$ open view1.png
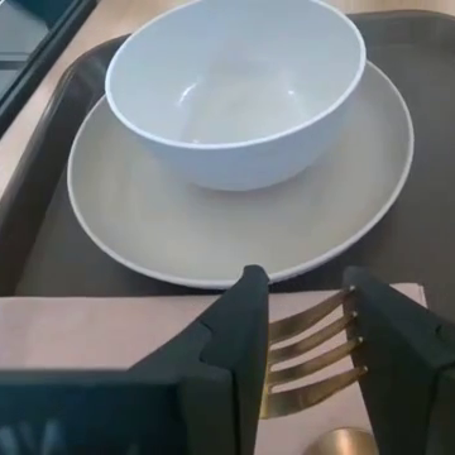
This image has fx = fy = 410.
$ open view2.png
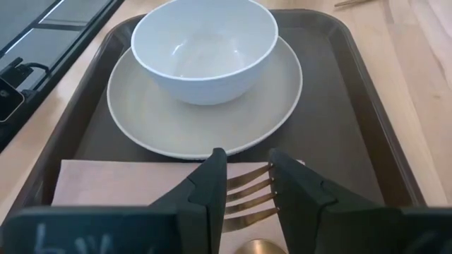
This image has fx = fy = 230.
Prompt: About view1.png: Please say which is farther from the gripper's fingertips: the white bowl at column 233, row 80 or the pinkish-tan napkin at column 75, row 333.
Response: the white bowl

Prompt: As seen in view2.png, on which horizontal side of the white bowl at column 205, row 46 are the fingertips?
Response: right

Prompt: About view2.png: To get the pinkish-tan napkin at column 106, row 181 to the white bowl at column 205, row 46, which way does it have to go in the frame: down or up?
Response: up

